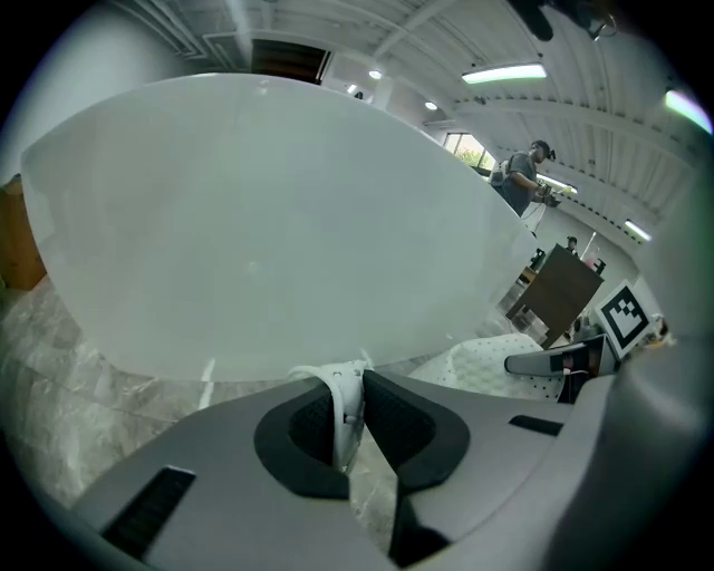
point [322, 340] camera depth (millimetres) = 365
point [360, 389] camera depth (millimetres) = 96
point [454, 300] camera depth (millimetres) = 475
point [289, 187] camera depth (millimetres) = 197
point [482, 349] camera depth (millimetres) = 218
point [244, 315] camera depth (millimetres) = 266
